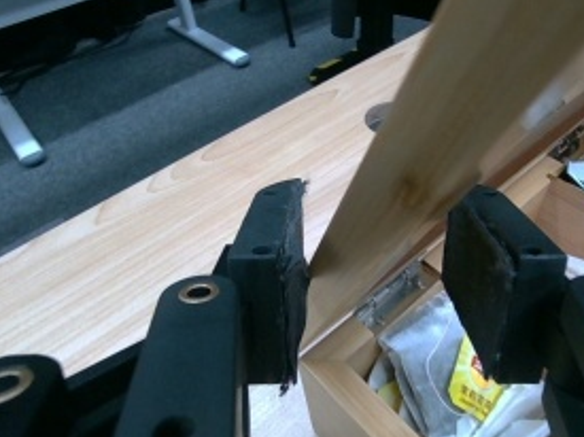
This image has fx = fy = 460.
> Pick the nearer of point x=52, y=68 and point x=440, y=389. Tell me briefly.
Point x=440, y=389 is nearer.
> Pick the nearer of point x=294, y=115 and point x=3, y=77. Tell me briefly.
Point x=294, y=115 is nearer.
> Pick the nearer of point x=5, y=11 and point x=52, y=73. Tell me briefly.
Point x=5, y=11 is nearer.
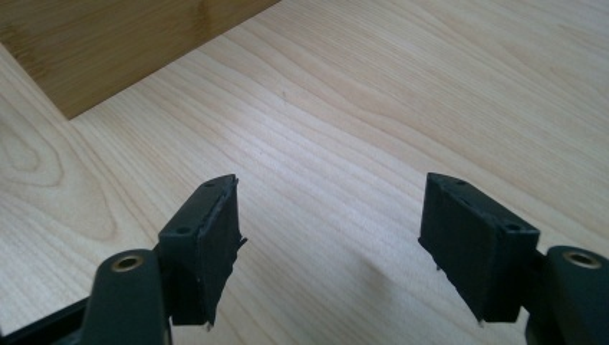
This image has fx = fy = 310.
> Pick the nearer of point x=326, y=322 and point x=424, y=76. Tell me briefly.
Point x=326, y=322 is nearer.
> Pick the nearer of point x=389, y=86 and point x=336, y=181. Tell me briefly.
Point x=336, y=181 is nearer.
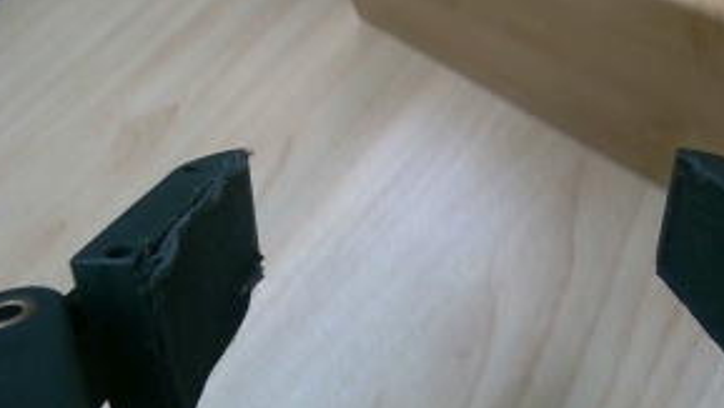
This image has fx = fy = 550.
> Pick the nearer of point x=276, y=16 and point x=549, y=306. Tell me briefly.
Point x=549, y=306 is nearer.
> Pick the nearer of point x=717, y=364 and point x=592, y=198. Tell me briefly.
Point x=717, y=364 is nearer.
